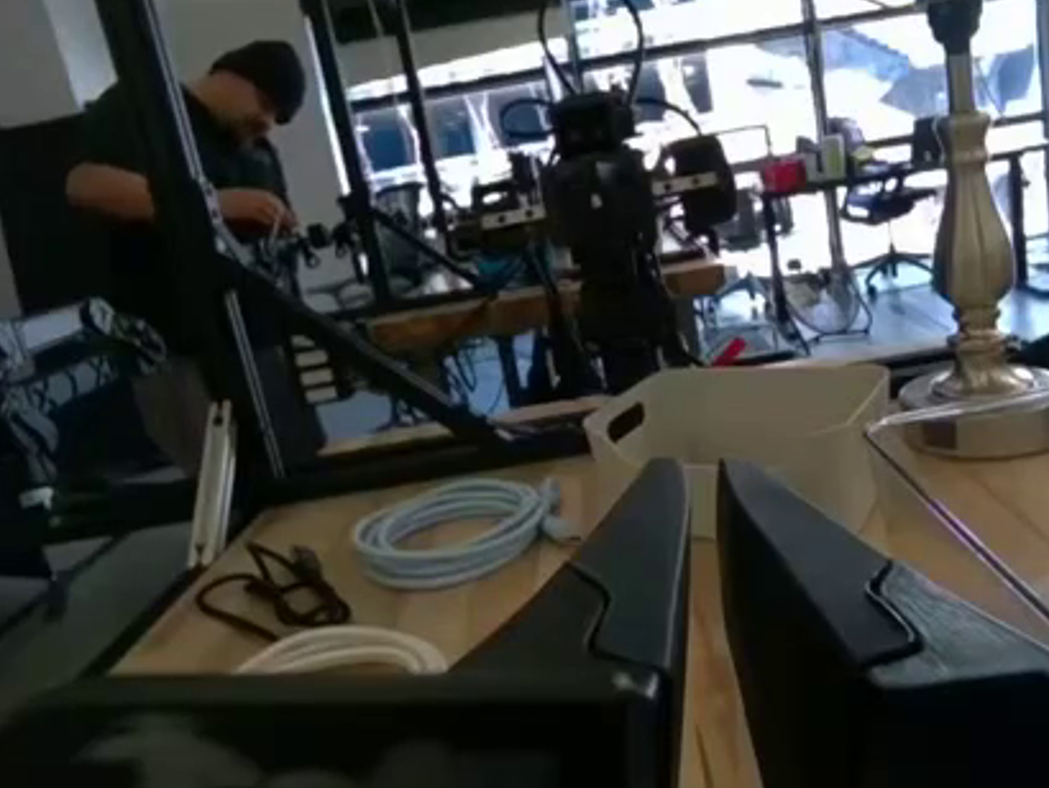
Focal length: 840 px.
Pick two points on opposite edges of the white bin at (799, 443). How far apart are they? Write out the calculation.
Real span ≈ 19.0 cm
Edges: (595, 456), (869, 450)
Span in pixels = √((869 - 595)² + (456 - 450)²) = 274 px
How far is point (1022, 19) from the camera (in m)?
4.279
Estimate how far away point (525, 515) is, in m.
0.620
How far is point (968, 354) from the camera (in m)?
0.641
